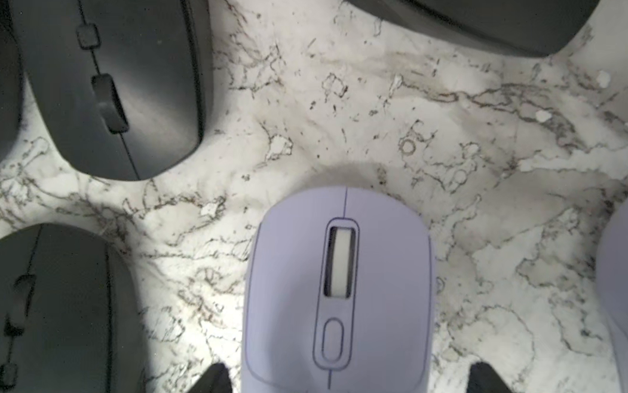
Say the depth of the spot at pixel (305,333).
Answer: About 0.114 meters.
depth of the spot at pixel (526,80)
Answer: About 0.132 meters.
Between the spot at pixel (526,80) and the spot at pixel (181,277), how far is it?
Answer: About 0.141 meters.
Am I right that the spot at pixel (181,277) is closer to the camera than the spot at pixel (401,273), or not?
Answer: No.
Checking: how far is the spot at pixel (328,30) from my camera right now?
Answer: About 0.142 meters.
